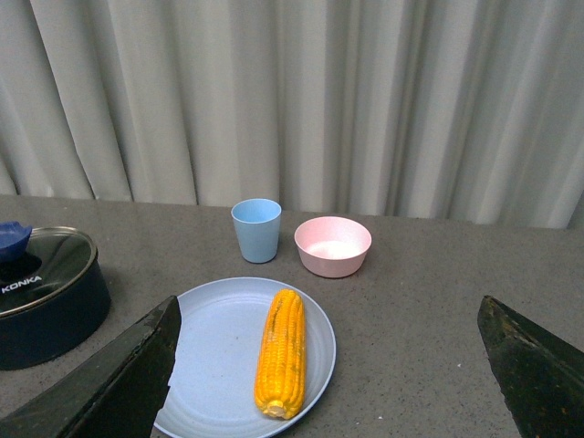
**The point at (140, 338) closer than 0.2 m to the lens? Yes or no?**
yes

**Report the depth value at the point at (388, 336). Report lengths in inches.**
17.5 in

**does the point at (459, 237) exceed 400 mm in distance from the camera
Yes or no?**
yes

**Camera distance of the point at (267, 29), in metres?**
0.580 m

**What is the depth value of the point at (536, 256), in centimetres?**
58.7 cm

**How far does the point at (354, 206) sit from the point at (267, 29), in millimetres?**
360 mm

